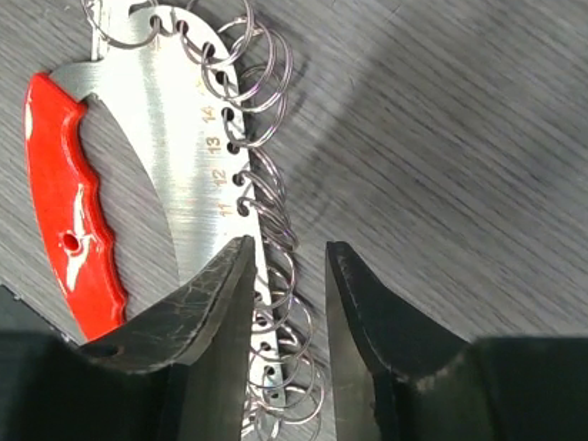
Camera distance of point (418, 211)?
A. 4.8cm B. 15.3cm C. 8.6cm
B. 15.3cm
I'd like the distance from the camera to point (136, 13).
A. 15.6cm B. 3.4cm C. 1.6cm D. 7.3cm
A. 15.6cm
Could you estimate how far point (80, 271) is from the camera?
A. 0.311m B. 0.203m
B. 0.203m
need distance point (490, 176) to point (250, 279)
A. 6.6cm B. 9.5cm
A. 6.6cm
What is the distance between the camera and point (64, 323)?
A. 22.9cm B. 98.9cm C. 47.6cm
A. 22.9cm
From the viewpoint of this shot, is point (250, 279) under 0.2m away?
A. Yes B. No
A. Yes
